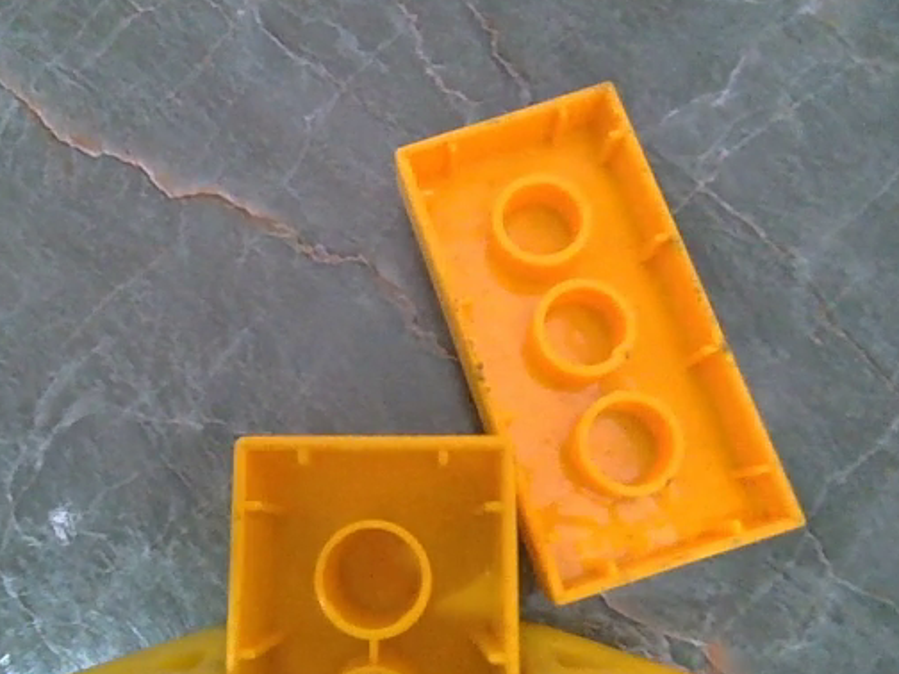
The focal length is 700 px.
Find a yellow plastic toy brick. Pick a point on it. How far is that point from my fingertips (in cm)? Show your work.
Where the fingertips would meet: at (379, 657), depth ≈ 9.3 cm
Yellow plastic toy brick: at (593, 348), depth ≈ 9.3 cm
Forward = object depth − fingertip depth = 9.3 − 9.3 = 0.0 cm
Right of the fingertips ≈ 2.9 cm
Down from the fingertips ≈ -4.1 cm
Straight-line distance = √(forward² + right² + down²) = √(0.0² + 2.9² + (-4.1)²) = 5.0 cm
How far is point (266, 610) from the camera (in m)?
0.081
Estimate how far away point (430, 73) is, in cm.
11.3
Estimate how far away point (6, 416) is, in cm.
10.7
